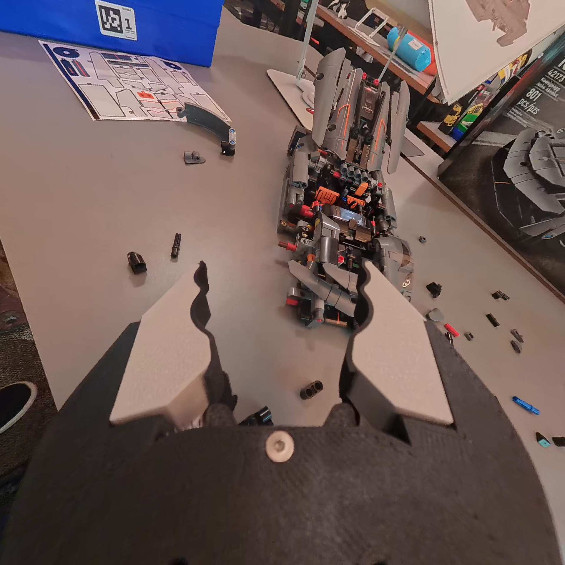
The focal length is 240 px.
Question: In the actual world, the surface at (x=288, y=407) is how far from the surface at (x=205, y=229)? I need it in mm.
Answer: 157 mm.

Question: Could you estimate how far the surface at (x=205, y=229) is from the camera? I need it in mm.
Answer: 210 mm.

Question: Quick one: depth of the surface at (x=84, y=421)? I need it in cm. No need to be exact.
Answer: 6 cm.

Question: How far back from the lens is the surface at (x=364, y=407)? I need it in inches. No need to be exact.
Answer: 3 in.

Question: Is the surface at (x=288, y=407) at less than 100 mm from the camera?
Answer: No.

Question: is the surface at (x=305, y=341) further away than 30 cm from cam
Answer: No.

